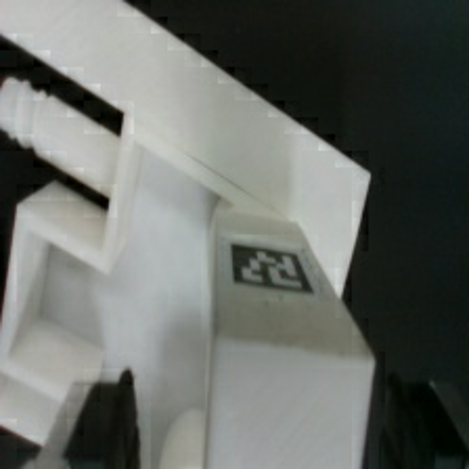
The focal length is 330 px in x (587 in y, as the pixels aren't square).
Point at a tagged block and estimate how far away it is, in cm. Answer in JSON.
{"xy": [283, 336], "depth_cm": 6.6}
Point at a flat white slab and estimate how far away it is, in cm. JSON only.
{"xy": [231, 147], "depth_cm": 12.6}
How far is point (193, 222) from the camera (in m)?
0.16
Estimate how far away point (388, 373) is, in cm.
17.7
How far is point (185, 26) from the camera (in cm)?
14.6
